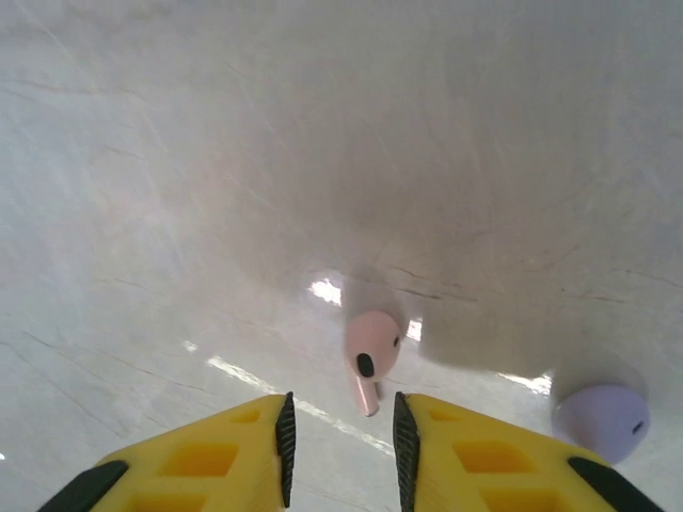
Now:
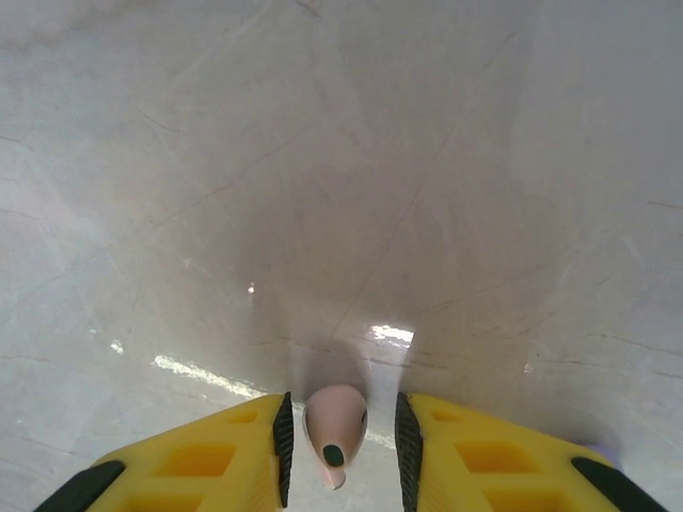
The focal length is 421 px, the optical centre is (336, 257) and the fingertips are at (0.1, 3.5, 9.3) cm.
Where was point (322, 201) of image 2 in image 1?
[369, 137]
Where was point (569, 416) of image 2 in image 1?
[595, 357]
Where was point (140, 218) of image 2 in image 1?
[219, 154]
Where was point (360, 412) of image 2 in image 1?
[393, 336]
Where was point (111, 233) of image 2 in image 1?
[196, 169]
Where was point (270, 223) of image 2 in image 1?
[324, 158]
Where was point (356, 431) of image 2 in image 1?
[388, 350]
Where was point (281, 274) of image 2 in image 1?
[331, 206]
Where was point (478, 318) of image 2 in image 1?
[505, 250]
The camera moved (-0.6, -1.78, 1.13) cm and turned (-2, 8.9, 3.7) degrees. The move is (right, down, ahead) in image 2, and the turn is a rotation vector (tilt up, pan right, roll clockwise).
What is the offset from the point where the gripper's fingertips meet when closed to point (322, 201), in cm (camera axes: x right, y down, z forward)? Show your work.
Same point in image 1: (369, 137)
Lens distortion: small
Without the rotation = (369, 137) rotated by (2, -8.9, -3.7) degrees = (295, 121)
Shift in y = 121 − 201 = -80 px
Pixels from centre = 121 − 257 = -136 px
Depth = (focal length × move down − pixels from centre × move ahead) ÷ shift = (421 × (-1.78) − (-136) × 1.13) ÷ (-80) = (-749.38 − (-153.68)) ÷ (-80) = -595.7 ÷ (-80) = 7.4 cm
Right of the camera = (x − centre x) × depth ÷ focal length = (322 − 336) × 7.4 ÷ 421 = -0.2 cm
Down from the camera = (y − centre y) × depth ÷ focal length = (201 − 257) × 7.4 ÷ 421 = -1.0 cm
From the fingertips = (right, down, depth) − fingertips = (-0.2, -1.0, 7.4) − (0.1, 3.5, 9.3) = (-0.3, -4.5, -1.9) cm
Would the fingertips close on that exact spot? no
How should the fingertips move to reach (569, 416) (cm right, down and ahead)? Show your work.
Same point in image 1: (595, 357)
Lens distortion: small
Without the rotation = (595, 357) rotated by (2, -8.9, -3.7) degrees = (516, 321)
Shift in y = 321 − 416 = -95 px
Pixels from centre = 321 − 257 = 64 px
Depth = (focal length × move down − pixels from centre × move ahead) ÷ shift = (421 × (-1.78) − 64 × 1.13) ÷ (-95) = (-749.38 − 72.32) ÷ (-95) = -821.7 ÷ (-95) = 8.6 cm
Right of the camera = (x − centre x) × depth ÷ focal length = (569 − 336) × 8.6 ÷ 421 = 4.8 cm
Down from the camera = (y − centre y) × depth ÷ focal length = (416 − 257) × 8.6 ÷ 421 = 3.2 cm
From the fingertips = (right, down, depth) − fingertips = (4.8, 3.2, 8.6) − (0.1, 3.5, 9.3) = (4.7, -0.3, -0.7) cm
Would the fingertips close on that exact spot? maybe
